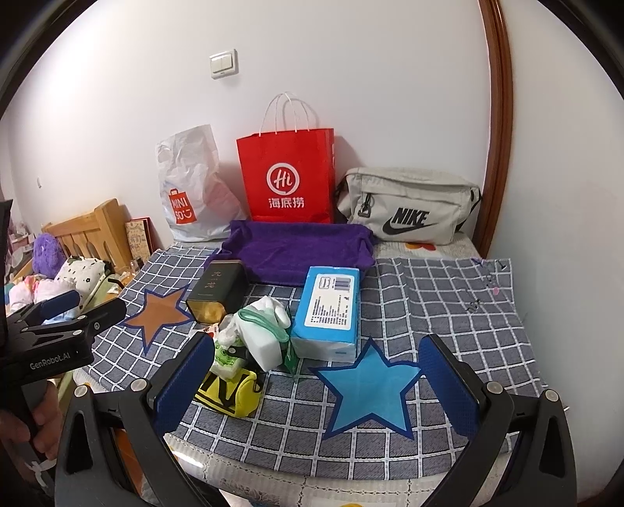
Q1. What is the distance between the camera and the spot at pixel 465,171?
A1. 0.585 meters

Q2. What is the distance between the camera and the spot at pixel 483,255?
A2. 0.669 meters

Q3. What is the distance between the camera and the spot at pixel 374,241?
A3. 0.589 meters

Q4. What is the distance between the camera and the spot at pixel 341,293?
A4. 0.370 meters

Q5. What is the distance between the camera and the spot at pixel 216,179?
A5. 0.567 meters

Q6. What is the distance between the camera and the spot at pixel 268,130?
A6. 0.607 meters

Q7. Is the spot at pixel 334,321 more distant from the camera than 0.7 meters? Answer yes or no.
A7. no

